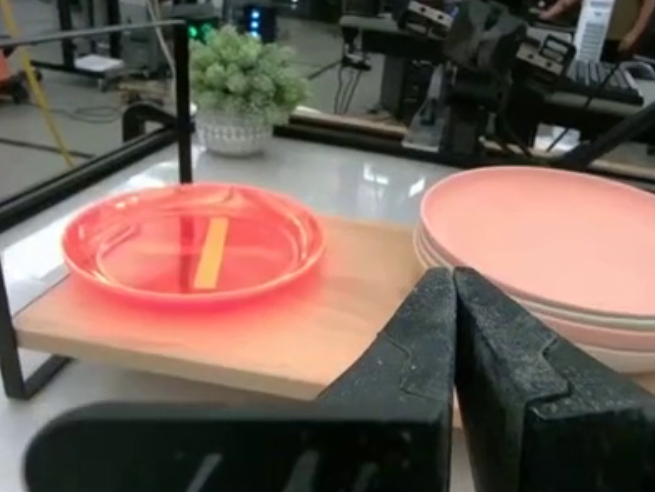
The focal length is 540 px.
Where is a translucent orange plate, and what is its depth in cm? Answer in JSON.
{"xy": [202, 244], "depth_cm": 36.7}
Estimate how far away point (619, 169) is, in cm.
81.2
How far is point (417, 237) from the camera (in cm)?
32.9
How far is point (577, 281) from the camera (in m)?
0.332
